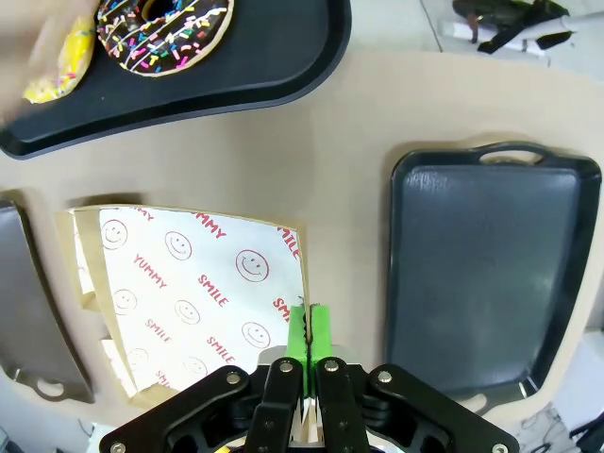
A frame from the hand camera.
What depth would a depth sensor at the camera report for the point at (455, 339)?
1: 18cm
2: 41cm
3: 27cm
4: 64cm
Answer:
2
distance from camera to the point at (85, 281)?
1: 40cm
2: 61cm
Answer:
1
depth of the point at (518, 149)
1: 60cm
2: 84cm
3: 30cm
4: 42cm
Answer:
3
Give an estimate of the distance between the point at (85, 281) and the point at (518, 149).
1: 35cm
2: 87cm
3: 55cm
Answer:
3
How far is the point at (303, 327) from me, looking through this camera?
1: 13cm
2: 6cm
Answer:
1
